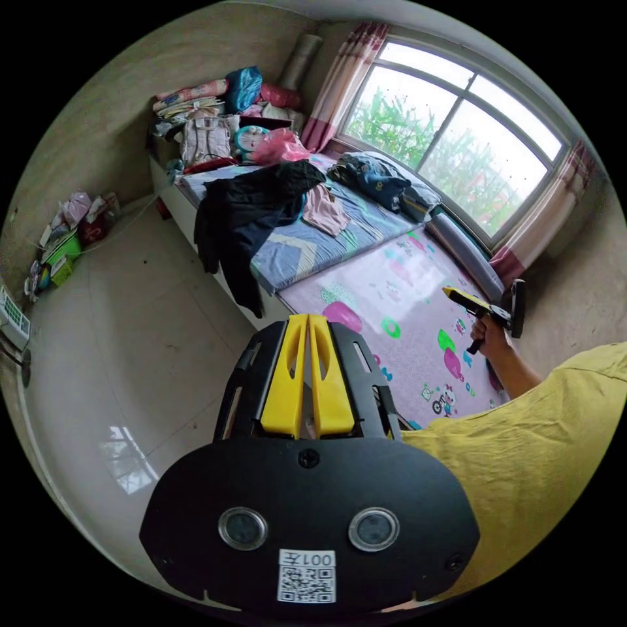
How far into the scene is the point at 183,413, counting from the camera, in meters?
The point at 183,413 is at a depth of 0.910 meters.
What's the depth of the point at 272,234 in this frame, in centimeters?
From the lens, the point at 272,234 is about 69.3 centimeters away.
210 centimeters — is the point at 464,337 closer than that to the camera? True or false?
true
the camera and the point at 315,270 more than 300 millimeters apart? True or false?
true
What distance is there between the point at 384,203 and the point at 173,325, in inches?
The estimated distance from the point at 173,325 to the point at 384,203 is 76.5 inches.
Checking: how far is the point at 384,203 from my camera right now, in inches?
From the lens, the point at 384,203 is about 51.5 inches away.
